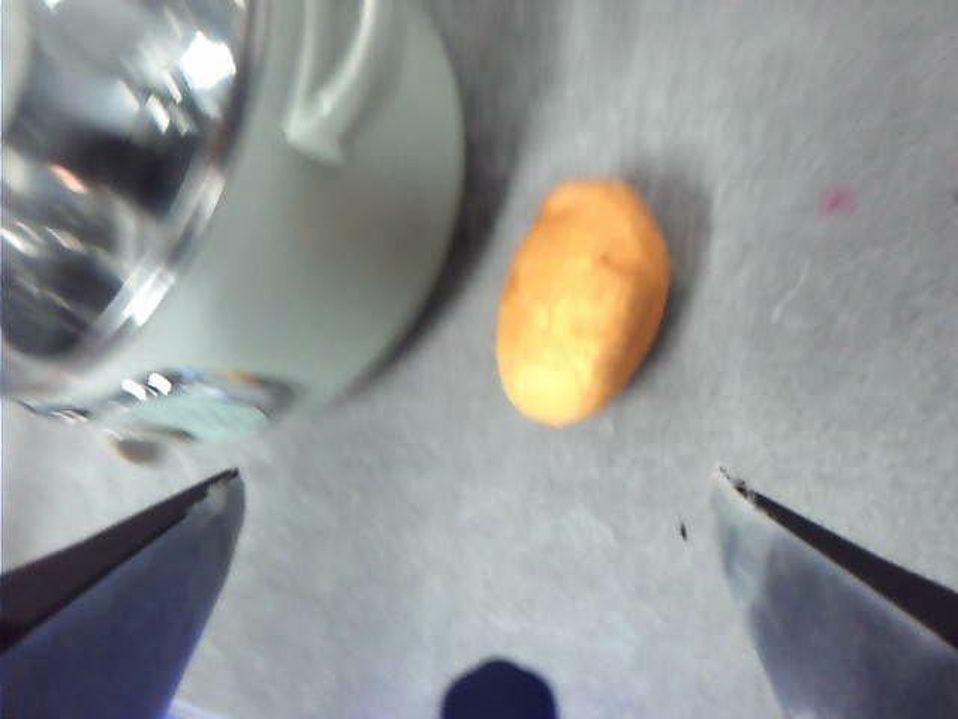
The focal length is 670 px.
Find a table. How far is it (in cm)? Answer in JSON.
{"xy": [838, 343], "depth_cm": 23.9}
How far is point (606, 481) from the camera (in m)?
0.275
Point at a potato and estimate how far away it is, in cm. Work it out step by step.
Position in the image: (583, 298)
Opposite edges: (543, 423), (623, 181)
Span in pixels = √((623 − 543)² + (423 − 181)²) = 255 px
Real span ≈ 9.4 cm
Distance from the camera = focal length × real span ÷ span in pixels = 670 × 9.4 ÷ 255 = 24.7 cm
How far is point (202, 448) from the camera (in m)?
0.405
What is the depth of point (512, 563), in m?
0.291
